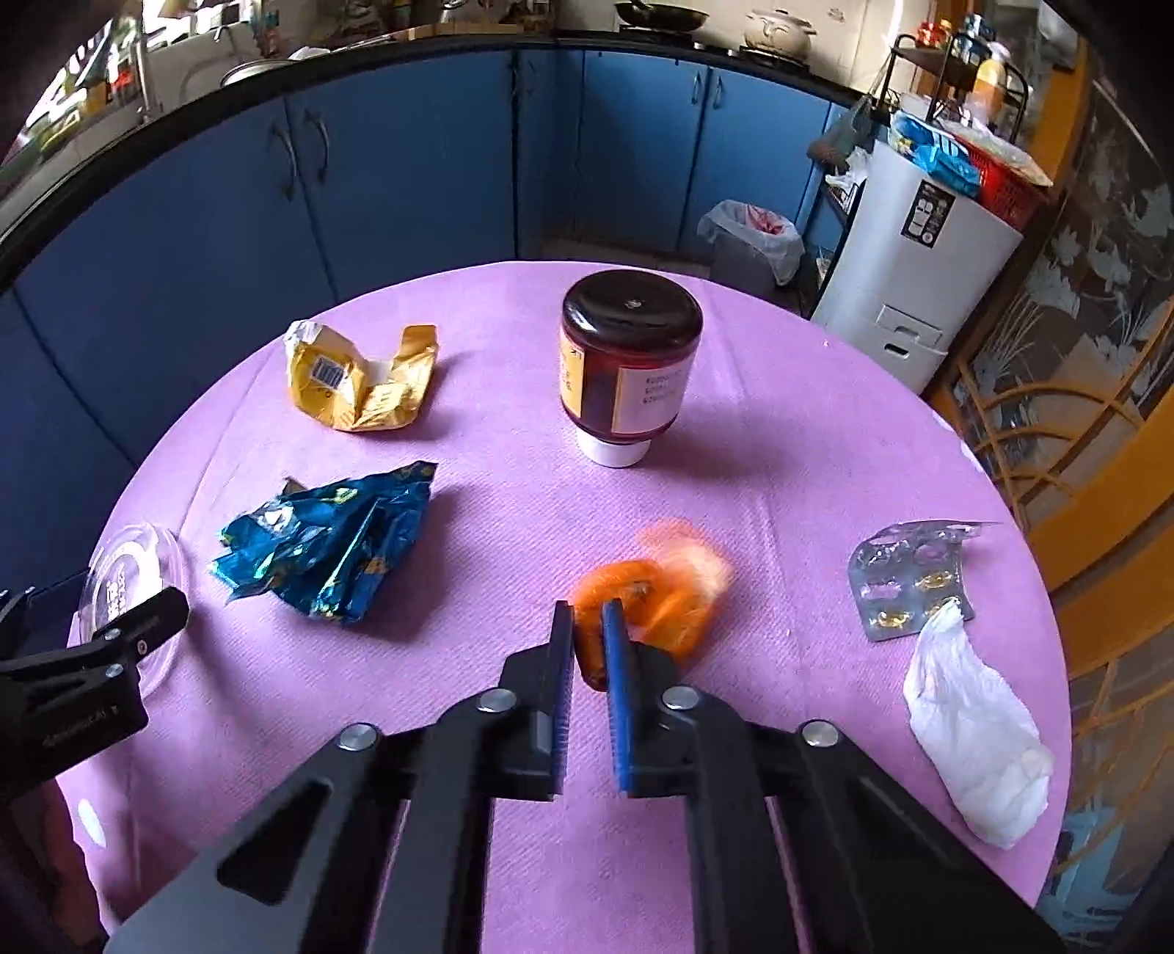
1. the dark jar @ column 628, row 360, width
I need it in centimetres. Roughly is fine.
roughly 4 centimetres
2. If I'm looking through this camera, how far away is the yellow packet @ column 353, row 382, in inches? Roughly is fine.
Looks like 7 inches.
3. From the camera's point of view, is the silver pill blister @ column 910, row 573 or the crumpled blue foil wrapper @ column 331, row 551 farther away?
The silver pill blister is further away.
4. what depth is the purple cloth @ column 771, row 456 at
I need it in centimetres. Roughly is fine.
Around 18 centimetres.
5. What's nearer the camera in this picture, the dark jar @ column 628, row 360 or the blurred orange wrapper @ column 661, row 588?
The closer one is the dark jar.
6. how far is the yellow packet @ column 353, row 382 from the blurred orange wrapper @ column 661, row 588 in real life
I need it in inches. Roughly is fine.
6 inches
